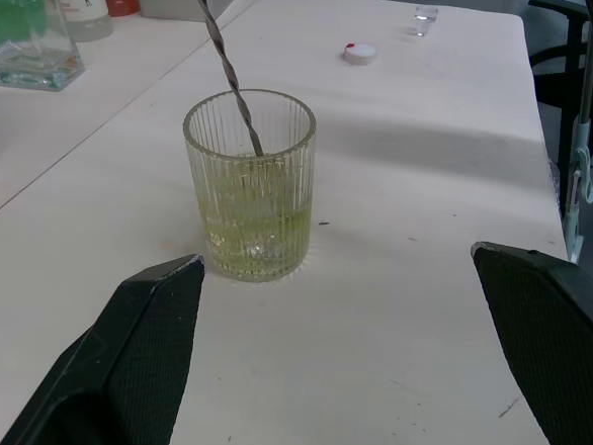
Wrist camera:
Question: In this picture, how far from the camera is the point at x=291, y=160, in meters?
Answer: I'd estimate 0.19 m.

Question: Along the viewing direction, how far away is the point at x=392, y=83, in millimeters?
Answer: Depth: 434 mm.

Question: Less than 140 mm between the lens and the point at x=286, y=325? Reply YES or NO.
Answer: NO

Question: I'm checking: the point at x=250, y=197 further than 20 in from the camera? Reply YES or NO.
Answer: NO

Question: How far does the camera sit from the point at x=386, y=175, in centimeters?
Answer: Roughly 33 cm from the viewpoint.

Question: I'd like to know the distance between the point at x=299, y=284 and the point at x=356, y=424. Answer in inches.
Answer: Roughly 4 in.

